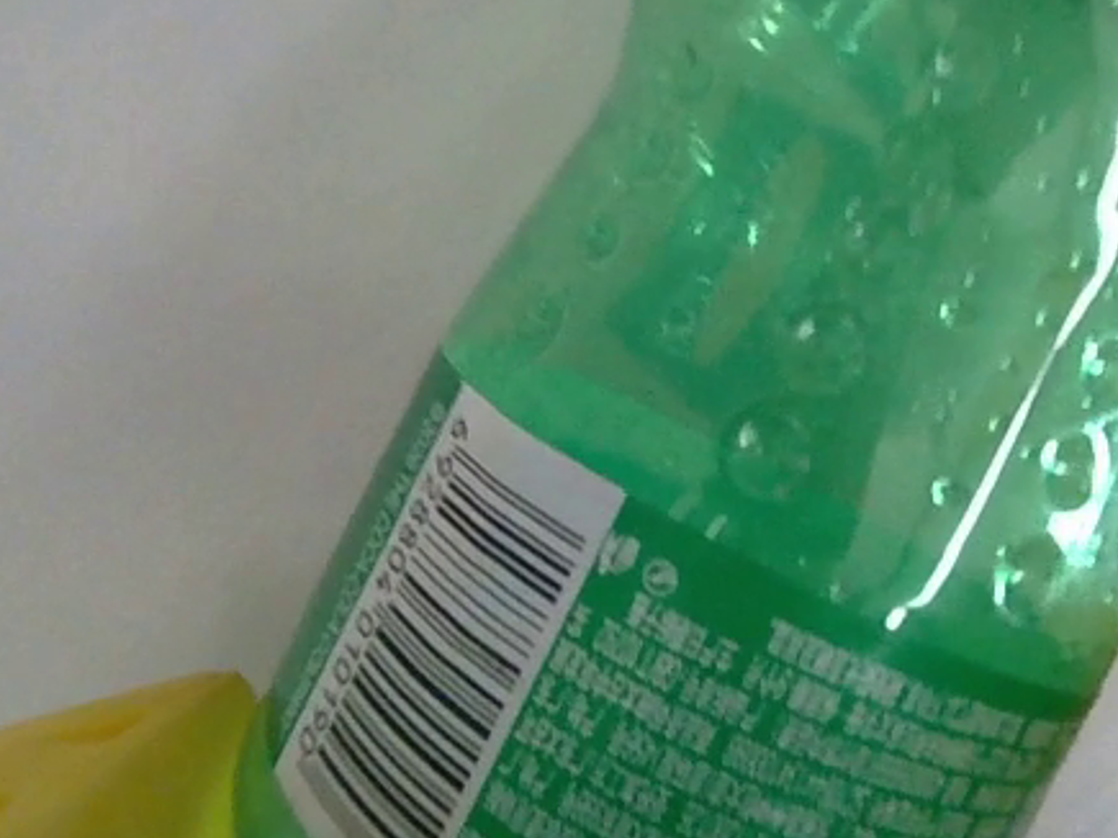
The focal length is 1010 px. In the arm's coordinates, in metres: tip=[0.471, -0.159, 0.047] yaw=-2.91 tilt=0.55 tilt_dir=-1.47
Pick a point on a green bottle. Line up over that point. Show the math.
Green bottle: pixel (705, 643)
Going straight down, the gripper lands at: (704, 723)
Error right in the picture ≈ -0.002 m
Error up in the picture ≈ 0.013 m
Picture right, in the arm's axes = (cos(yaw), sin(yaw)) = (cos(-2.91), sin(-2.91)) = (-0.973, -0.230)
Picture up, in the arm's axes = (-sin(yaw), cos(yaw)) = (0.230, -0.973)
Move = error right × picture right + error up × picture up = -0.002 × (-0.973, -0.230) + 0.013 × (0.230, -0.973) = (0.005, -0.012) m
Target = tip + move = (0.471, -0.159) + (0.005, -0.012) = (0.476, -0.171) m
Length of the move = √(0.005² + (-0.012)²) = 0.013 m
Already lined up (within 0.02 m)? 0.013 < 0.02, so yes
